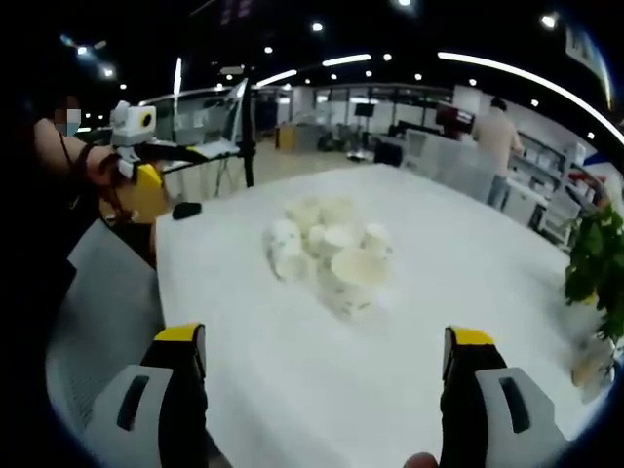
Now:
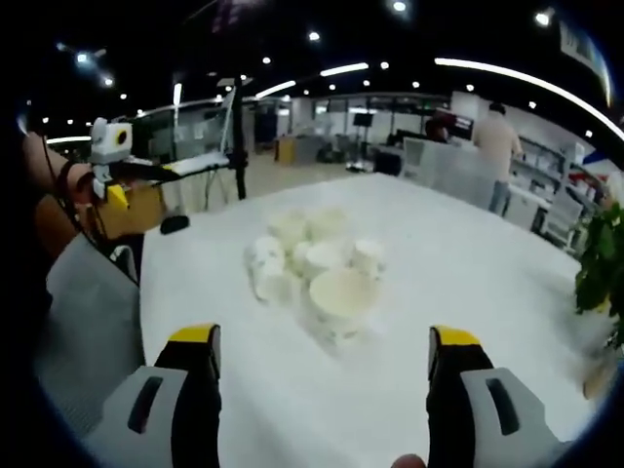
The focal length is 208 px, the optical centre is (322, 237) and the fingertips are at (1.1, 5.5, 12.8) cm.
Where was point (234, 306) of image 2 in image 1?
[254, 284]
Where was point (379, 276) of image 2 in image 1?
[387, 257]
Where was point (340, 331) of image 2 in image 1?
[355, 302]
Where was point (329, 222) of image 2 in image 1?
[340, 209]
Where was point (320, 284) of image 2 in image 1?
[338, 260]
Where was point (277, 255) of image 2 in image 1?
[295, 237]
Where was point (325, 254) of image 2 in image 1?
[340, 236]
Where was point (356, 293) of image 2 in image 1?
[369, 270]
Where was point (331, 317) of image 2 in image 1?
[350, 287]
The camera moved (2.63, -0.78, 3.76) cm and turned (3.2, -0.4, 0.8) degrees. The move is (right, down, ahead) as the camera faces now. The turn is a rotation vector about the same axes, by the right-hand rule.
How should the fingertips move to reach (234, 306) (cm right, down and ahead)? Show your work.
Same point in image 1: (254, 284)
Lens distortion: too large to triangulate
Depth by eye ≈ 28.7 cm
Right of the camera ≈ -13.5 cm
Down from the camera ≈ 10.7 cm
Offset = (right, down, depth) - fingertips = (-13.5, 10.7, 28.7) - (1.1, 5.5, 12.8) = (-14.6, 5.2, 15.9) cm
Is that point where the fingertips would close? no
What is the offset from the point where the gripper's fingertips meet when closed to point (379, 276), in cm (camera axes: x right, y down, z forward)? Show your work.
Same point in image 1: (387, 257)
Lens distortion: small
Corrected for the turn = (387, 257) rotated by (-3.2, 0.4, -0.8) degrees = (389, 268)
Disparity in x = 389 - 379 = 10 px
Pixels from centre = 389 - 322 = 67 px
Depth = (focal length · move right - pixels from centre · move ahead) / disparity = (208 · 2.63 - 67 · 3.76) / 10 = (547.04 - 251.92) / 10 = 295.12 / 10 = 29.5 cm
Right of the camera ≈ 8.5 cm
Down from the camera ≈ 5.8 cm
Offset = (right, down, depth) - fingertips = (8.5, 5.8, 29.5) - (1.1, 5.5, 12.8) = (7.4, 0.3, 16.7) cm
Is that point where the fingertips would close? no
